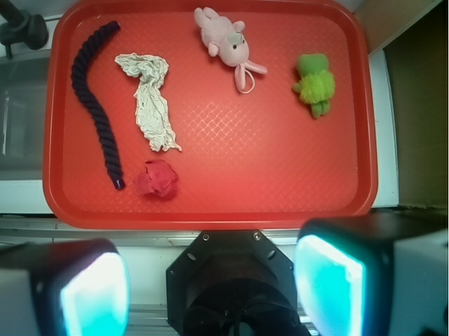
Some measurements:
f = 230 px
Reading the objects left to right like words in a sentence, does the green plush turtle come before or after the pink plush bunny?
After.

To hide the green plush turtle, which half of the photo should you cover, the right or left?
Right.

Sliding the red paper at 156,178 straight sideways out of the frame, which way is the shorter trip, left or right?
Left.

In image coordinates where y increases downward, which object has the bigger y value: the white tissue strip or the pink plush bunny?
The white tissue strip.

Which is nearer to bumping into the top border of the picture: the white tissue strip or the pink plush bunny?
The pink plush bunny.

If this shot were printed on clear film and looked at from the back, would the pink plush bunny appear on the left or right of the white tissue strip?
Left.

